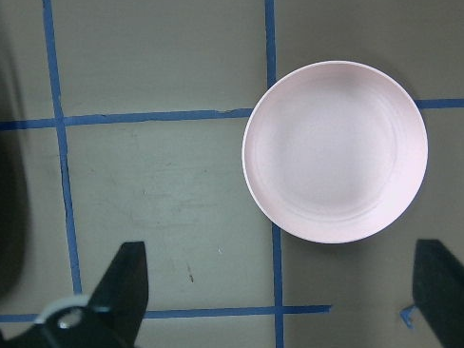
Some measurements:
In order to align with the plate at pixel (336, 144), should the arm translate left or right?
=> The answer is right.
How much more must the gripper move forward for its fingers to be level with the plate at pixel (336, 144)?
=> It's 13.5 inches.
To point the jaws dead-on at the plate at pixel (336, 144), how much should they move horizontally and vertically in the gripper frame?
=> It's 3.2 inches right and 1.2 inches down.
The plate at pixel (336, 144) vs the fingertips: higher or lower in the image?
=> The plate at pixel (336, 144) is higher in the image.
